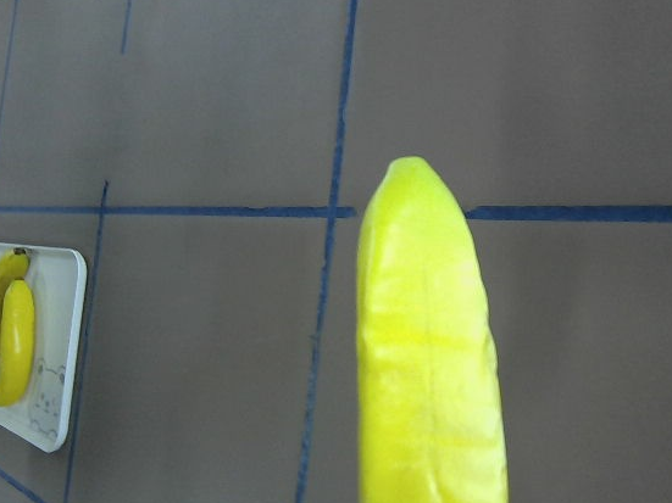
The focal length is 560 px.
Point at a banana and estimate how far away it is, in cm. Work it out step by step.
Position in the image: (433, 482)
Edges: (359, 364), (496, 361)
Size in the image = √((496 - 359)² + (364 - 361)²) = 137 px
True size ≈ 3.3 cm
Distance from the camera = focal length · true size / size in the image = 560 · 3.3 / 137 = 13.5 cm
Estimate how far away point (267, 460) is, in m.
0.510
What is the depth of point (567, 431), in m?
0.355
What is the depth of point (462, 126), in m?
0.421
